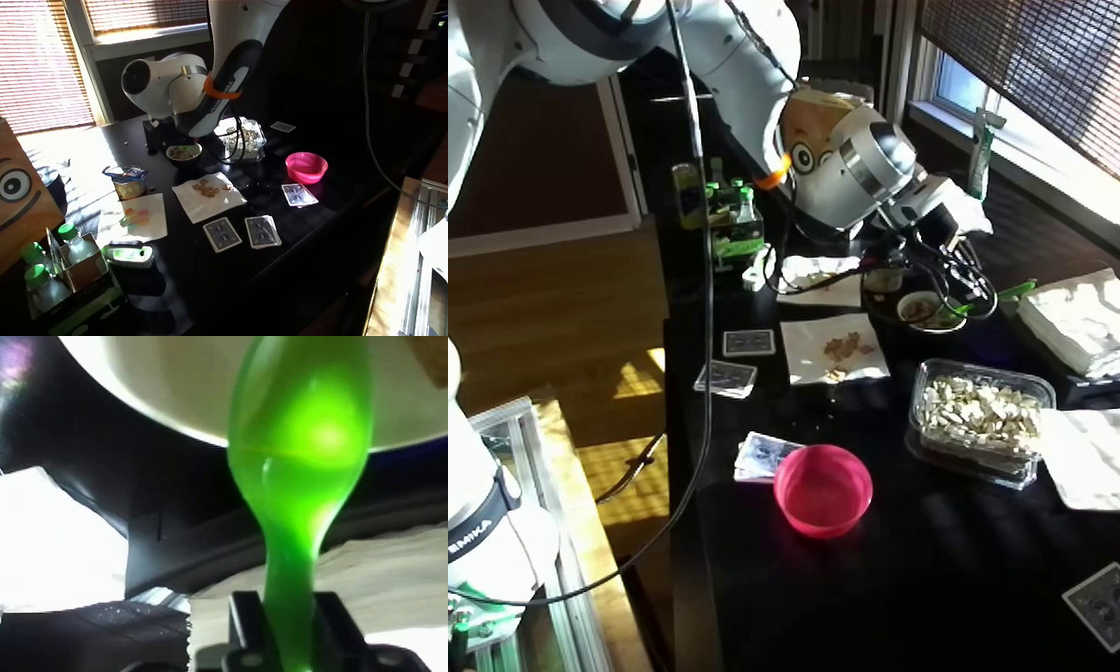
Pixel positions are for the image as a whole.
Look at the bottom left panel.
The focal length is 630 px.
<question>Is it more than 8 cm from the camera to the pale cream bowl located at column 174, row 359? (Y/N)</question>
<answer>Y</answer>
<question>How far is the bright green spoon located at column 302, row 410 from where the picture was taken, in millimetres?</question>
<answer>Around 142 mm</answer>
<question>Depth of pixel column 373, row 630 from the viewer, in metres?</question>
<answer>Around 0.253 m</answer>
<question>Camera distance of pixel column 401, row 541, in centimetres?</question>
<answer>Around 26.1 cm</answer>
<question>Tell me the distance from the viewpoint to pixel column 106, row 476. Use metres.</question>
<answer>Around 0.312 m</answer>
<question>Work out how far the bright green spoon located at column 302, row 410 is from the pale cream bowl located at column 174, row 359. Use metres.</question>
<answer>Around 0.035 m</answer>
